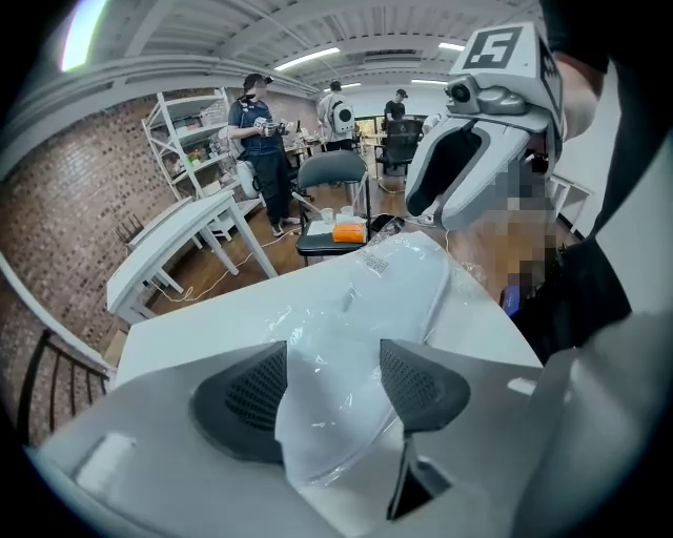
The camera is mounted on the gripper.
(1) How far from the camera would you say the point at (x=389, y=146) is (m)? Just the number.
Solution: 1.662
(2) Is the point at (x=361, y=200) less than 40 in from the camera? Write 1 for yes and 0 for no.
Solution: 0
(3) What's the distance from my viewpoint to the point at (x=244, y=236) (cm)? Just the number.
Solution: 88.8
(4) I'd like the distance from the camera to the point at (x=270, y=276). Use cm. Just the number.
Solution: 114.3
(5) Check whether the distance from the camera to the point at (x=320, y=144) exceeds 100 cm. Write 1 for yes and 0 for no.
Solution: 1
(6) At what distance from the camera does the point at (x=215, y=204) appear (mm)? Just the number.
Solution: 626
